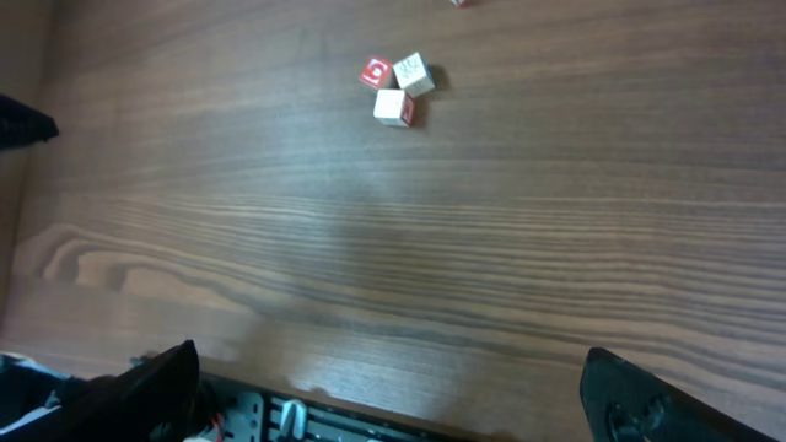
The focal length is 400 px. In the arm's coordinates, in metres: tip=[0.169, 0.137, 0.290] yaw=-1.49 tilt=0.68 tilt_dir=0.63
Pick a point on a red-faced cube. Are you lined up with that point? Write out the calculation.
Red-faced cube: pixel (377, 77)
Where the gripper would land if lowered vertically: (515, 299)
Error right in the picture ≈ -0.130 m
Error up in the picture ≈ 0.228 m
Picture right, in the arm's axes = (cos(yaw), sin(yaw)) = (cos(-1.49), sin(-1.49)) = (0.081, -0.997)
Picture up, in the arm's axes = (-sin(yaw), cos(yaw)) = (0.997, 0.081)
Move = error right · picture right + error up · picture up = -0.130 · (0.081, -0.997) + 0.228 · (0.997, 0.081) = (0.217, 0.148) m
Goal = tip + move = (0.169, 0.137) + (0.217, 0.148) = (0.386, 0.285) m
Length of the move = √(0.217² + 0.148²) = 0.263 m
Lined up (within 0.02 m)? 0.263 ≥ 0.02, so no
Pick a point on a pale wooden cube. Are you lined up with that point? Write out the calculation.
Pale wooden cube: pixel (413, 74)
Where the gripper would land if lowered vertically: (515, 299)
Error right in the picture ≈ -0.090 m
Error up in the picture ≈ 0.224 m
Picture right, in the arm's axes = (cos(yaw), sin(yaw)) = (cos(-1.49), sin(-1.49)) = (0.081, -0.997)
Picture up, in the arm's axes = (-sin(yaw), cos(yaw)) = (0.997, 0.081)
Move = error right · picture right + error up · picture up = -0.090 · (0.081, -0.997) + 0.224 · (0.997, 0.081) = (0.216, 0.108) m
Goal = tip + move = (0.169, 0.137) + (0.216, 0.108) = (0.385, 0.245) m
Length of the move = √(0.216² + 0.108²) = 0.241 m
Lined up (within 0.02 m)? 0.241 ≥ 0.02, so no
